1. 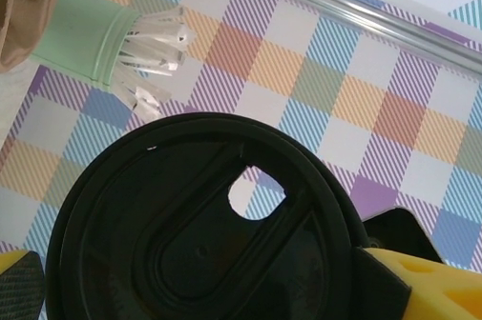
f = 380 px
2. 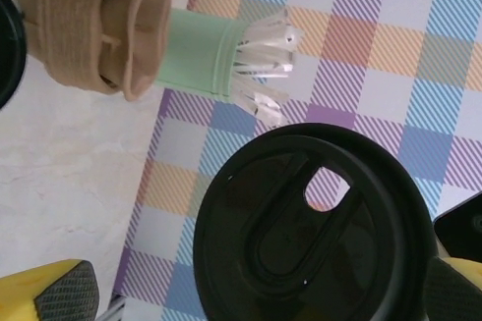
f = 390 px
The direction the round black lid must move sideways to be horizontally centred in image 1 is right.
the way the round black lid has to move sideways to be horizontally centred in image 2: left.
